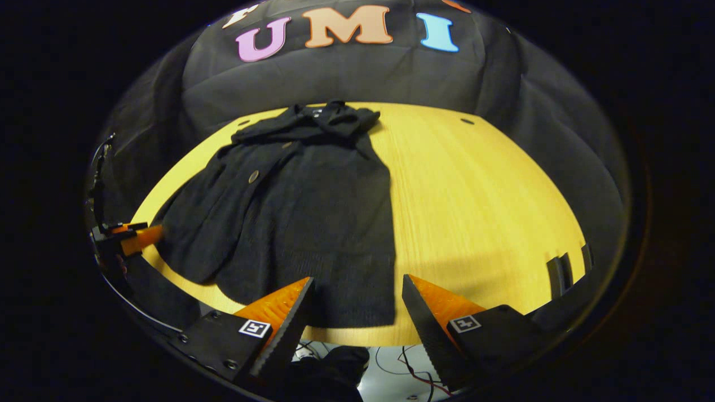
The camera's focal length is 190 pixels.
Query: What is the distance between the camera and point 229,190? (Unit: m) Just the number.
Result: 0.239
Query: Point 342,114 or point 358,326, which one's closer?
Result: point 358,326
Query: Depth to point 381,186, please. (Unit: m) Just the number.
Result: 0.240
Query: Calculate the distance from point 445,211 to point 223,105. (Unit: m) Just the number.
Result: 1.030
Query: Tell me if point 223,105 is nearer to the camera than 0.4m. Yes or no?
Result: no
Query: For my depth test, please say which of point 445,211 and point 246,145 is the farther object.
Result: point 246,145
